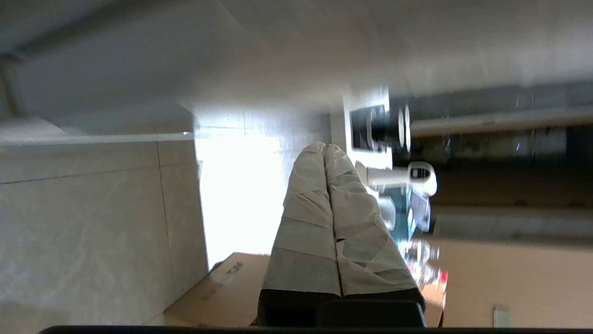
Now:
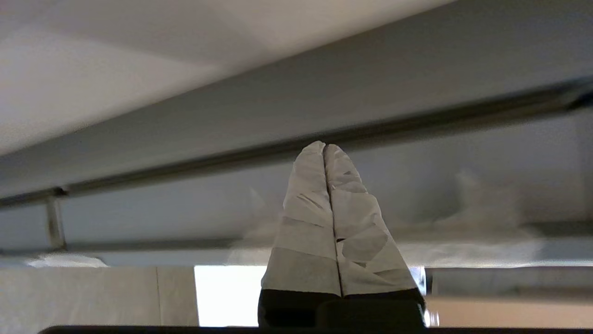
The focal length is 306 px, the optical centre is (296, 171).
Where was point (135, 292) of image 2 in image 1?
[135, 219]
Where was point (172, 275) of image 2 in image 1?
[171, 205]
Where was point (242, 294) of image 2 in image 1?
[241, 227]
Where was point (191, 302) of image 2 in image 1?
[191, 231]
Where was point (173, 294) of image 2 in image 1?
[173, 223]
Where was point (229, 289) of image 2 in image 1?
[228, 221]
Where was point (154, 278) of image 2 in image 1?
[154, 206]
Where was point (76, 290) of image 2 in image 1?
[75, 213]
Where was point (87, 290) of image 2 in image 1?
[87, 213]
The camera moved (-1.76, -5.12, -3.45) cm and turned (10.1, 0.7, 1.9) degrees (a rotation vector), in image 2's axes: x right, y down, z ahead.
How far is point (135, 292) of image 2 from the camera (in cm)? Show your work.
Same point in image 1: (135, 219)
Lens distortion: small
Without the rotation = (135, 219) rotated by (-10.1, -0.7, -1.9) degrees = (125, 283)
Parallax in x = 125 − 135 = -10 px
Pixels from centre = 125 − 296 = -171 px
Depth = (focal length × move right − pixels from centre × move ahead) / parallax = (306 × (-1.76) − (-171) × (-3.45)) / (-10) = (-538.56 − 589.95) / (-10) = -1128.51 / (-10) = 112.9 cm
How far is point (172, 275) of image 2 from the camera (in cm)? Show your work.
Same point in image 1: (171, 205)
Lens distortion: small
Without the rotation = (171, 205) rotated by (-10.1, -0.7, -1.9) degrees = (164, 266)
Parallax in y = 266 − 275 = -9 px, too small to triangulate
Depth ≈ 128.6 cm
